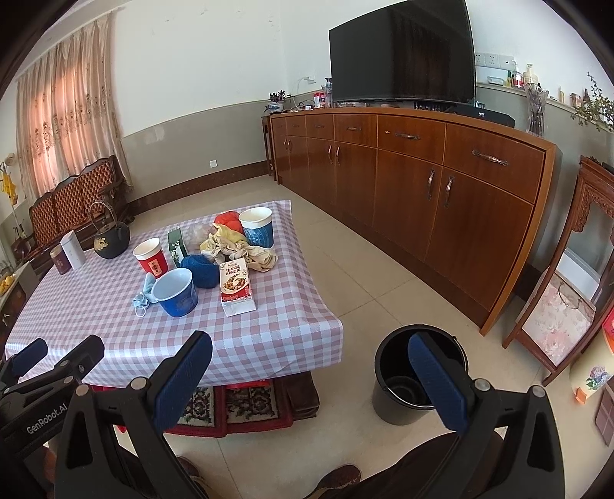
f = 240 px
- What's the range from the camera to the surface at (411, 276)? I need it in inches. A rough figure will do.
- Estimated at 43 in.
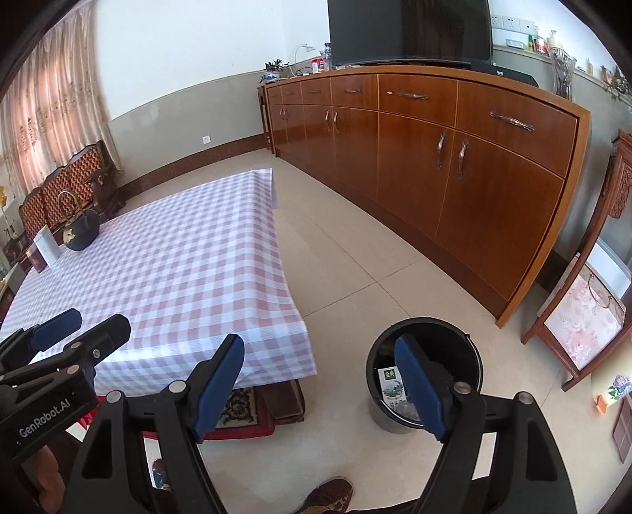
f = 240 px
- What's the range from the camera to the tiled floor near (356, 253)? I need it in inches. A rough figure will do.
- Estimated at 41 in.
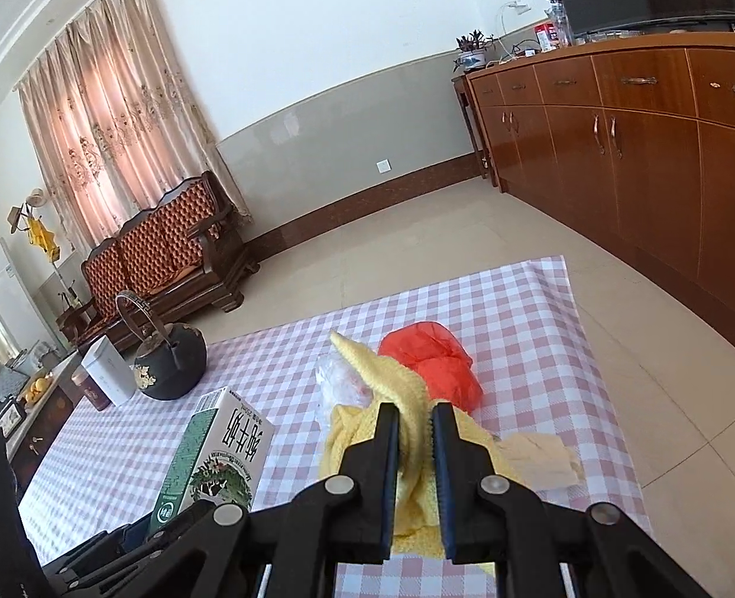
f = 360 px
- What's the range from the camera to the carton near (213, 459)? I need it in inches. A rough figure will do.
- Estimated at 8 in.
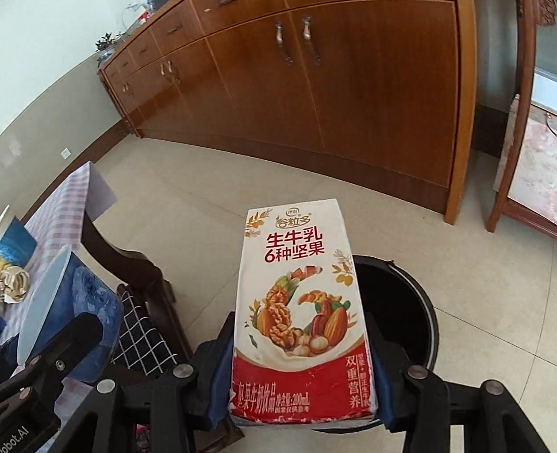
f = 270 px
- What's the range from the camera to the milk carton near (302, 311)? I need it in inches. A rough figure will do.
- Estimated at 4 in.
